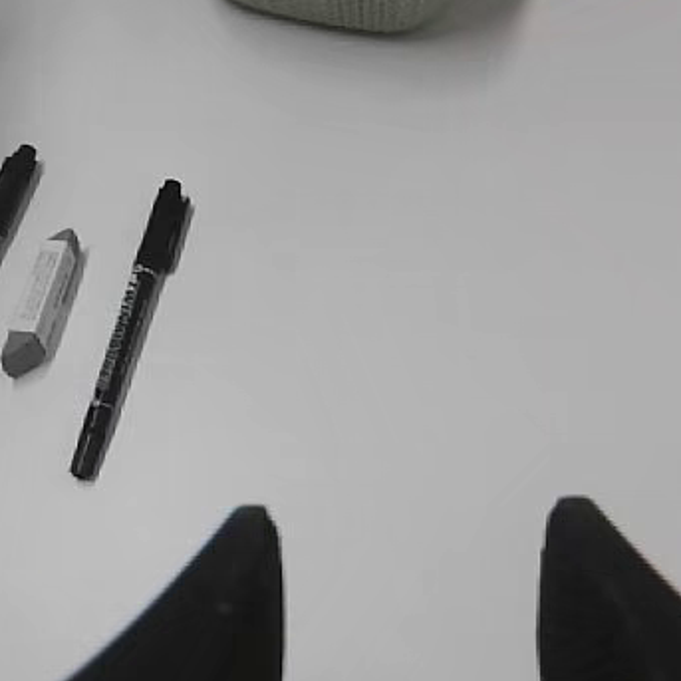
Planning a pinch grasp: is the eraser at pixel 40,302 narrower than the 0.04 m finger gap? Yes.
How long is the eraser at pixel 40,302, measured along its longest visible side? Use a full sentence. At its longest, the eraser at pixel 40,302 measures roughly 0.063 m.
